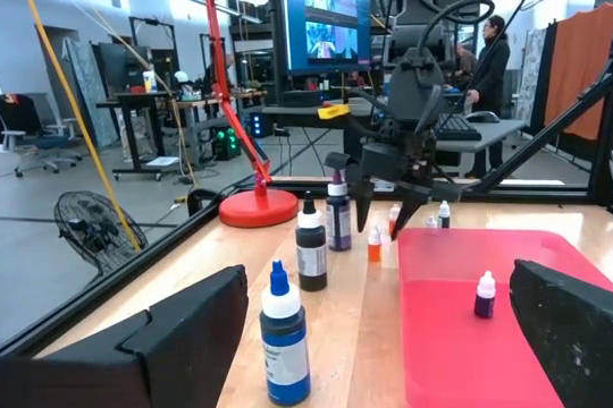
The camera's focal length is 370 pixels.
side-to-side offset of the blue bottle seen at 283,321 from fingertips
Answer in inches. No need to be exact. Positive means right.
-2
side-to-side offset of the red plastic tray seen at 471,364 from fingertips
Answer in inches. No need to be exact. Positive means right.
4
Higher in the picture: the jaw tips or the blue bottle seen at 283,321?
The jaw tips.
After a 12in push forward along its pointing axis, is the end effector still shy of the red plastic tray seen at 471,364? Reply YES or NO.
NO.
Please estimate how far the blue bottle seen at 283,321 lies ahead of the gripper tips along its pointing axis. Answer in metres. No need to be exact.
0.13
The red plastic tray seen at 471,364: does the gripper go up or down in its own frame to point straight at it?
down
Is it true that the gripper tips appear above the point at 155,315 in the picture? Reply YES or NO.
YES.
